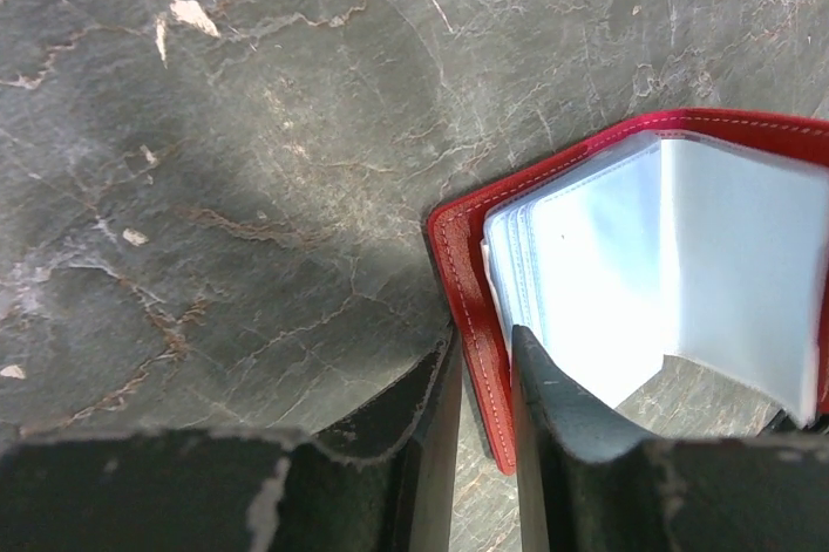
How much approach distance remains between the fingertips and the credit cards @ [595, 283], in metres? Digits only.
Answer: 0.022
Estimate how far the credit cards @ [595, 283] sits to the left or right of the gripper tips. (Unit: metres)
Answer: right: 0.036
